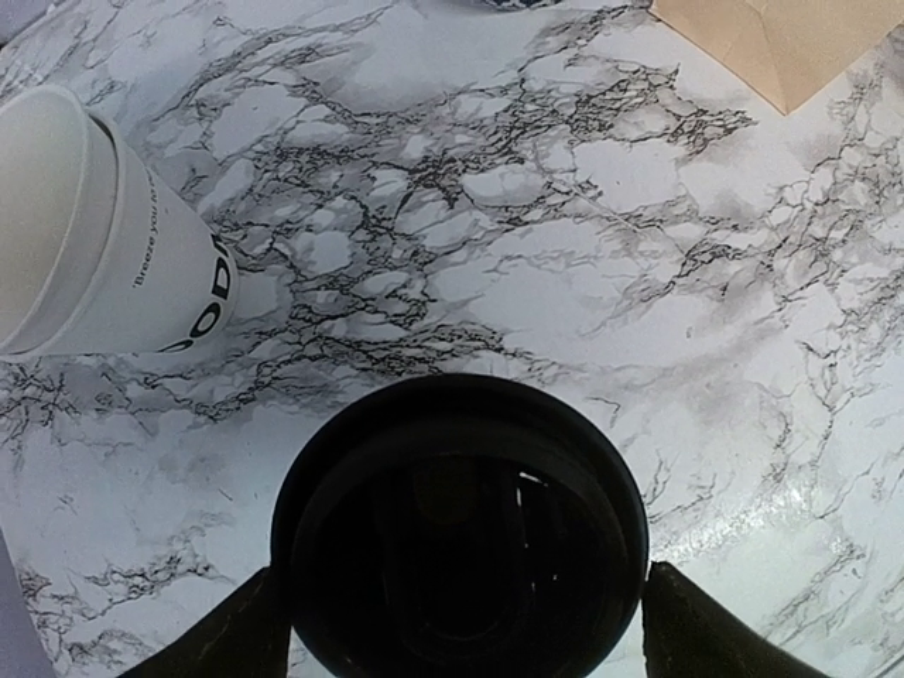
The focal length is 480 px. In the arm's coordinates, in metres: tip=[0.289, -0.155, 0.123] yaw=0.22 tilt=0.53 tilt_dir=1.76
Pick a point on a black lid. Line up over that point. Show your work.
Black lid: pixel (459, 523)
Spot straight below the gripper: (465, 596)
Gap right in the image: about -0.001 m
Gap up in the image: about 0.019 m
Image right, in the arm's axes = (cos(yaw), sin(yaw)) = (cos(0.22), sin(0.22)) = (0.976, 0.218)
Image up, in the arm's axes = (-sin(yaw), cos(yaw)) = (-0.218, 0.976)
Move = gap right * image right + gap up * image up = -0.001 * (0.976, 0.218) + 0.019 * (-0.218, 0.976) = (-0.005, 0.018) m
Goal = tip + move = (0.289, -0.155) + (-0.005, 0.018) = (0.284, -0.137) m
Length of the move = sqrt((-0.005)^2 + 0.018^2) = 0.019 m
Lined up to begin with (within 0.02 m)? 0.019 < 0.02, so yes
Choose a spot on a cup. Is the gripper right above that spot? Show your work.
Cup: pixel (123, 271)
Spot straight below the gripper: (465, 596)
Gap right in the image: about -0.102 m
Gap up in the image: about 0.081 m
Image right, in the arm's axes = (cos(yaw), sin(yaw)) = (cos(0.22), sin(0.22)) = (0.976, 0.218)
Image up, in the arm's axes = (-sin(yaw), cos(yaw)) = (-0.218, 0.976)
Move = gap right * image right + gap up * image up = -0.102 * (0.976, 0.218) + 0.081 * (-0.218, 0.976) = (-0.117, 0.057) m
Goal = tip + move = (0.289, -0.155) + (-0.117, 0.057) = (0.172, -0.098) m
Length of the move = sqrt((-0.117)^2 + 0.057^2) = 0.130 m
Lined up (within 0.02 m)? 0.130 >= 0.02, so no
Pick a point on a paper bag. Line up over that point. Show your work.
Paper bag: pixel (786, 48)
Spot straight below the gripper: (465, 596)
Gap right in the image: about 0.183 m
Gap up in the image: about 0.222 m
Image right, in the arm's axes = (cos(yaw), sin(yaw)) = (cos(0.22), sin(0.22)) = (0.976, 0.218)
Image up, in the arm's axes = (-sin(yaw), cos(yaw)) = (-0.218, 0.976)
Move = gap right * image right + gap up * image up = 0.183 * (0.976, 0.218) + 0.222 * (-0.218, 0.976) = (0.130, 0.257) m
Goal = tip + move = (0.289, -0.155) + (0.130, 0.257) = (0.419, 0.102) m
Length of the move = sqrt(0.130^2 + 0.257^2) = 0.288 m
Lined up to begin with (within 0.02 m)? 0.288 >= 0.02, so no
